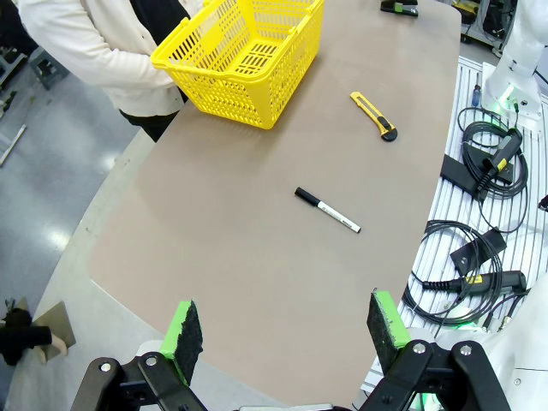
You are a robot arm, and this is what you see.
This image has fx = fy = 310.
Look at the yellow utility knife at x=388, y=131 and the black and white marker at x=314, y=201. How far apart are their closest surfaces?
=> 18.3 centimetres
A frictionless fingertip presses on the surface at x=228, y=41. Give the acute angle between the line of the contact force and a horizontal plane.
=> 7 degrees
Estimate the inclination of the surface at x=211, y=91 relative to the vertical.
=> 8 degrees
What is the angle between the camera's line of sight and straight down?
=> 25 degrees
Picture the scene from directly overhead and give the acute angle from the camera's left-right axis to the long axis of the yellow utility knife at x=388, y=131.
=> 61 degrees
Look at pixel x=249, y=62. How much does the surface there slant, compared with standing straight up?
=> 89 degrees
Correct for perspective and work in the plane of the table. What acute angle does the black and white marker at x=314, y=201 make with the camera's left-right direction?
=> 38 degrees
